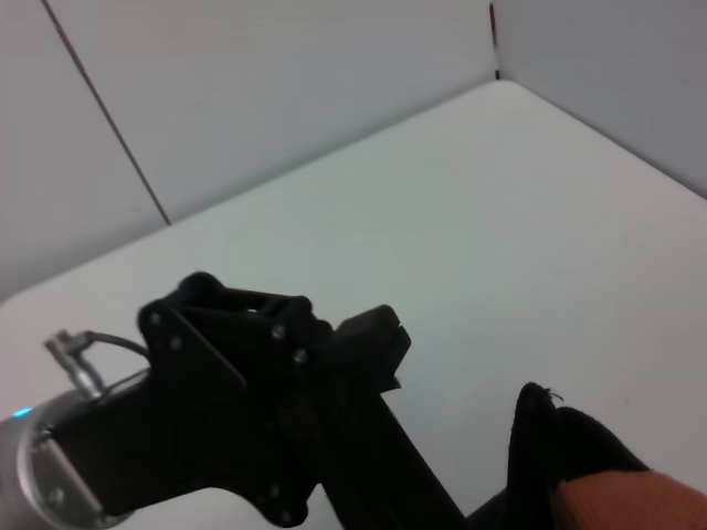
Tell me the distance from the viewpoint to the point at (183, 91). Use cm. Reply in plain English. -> I'd estimate 64.0 centimetres.
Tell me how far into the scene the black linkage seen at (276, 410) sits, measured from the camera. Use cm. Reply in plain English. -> It's roughly 22.9 centimetres from the lens.
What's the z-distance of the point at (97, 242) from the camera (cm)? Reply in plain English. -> Roughly 69.2 centimetres from the viewpoint.
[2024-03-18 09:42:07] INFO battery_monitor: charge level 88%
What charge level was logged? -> The logged charge level was 88%.
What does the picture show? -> A black mechanical gripper reaches over a plain white surface bordered by pale grey panels, with something black and orange-brown at the lower right.
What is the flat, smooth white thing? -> It is a tabletop or similar work surface.
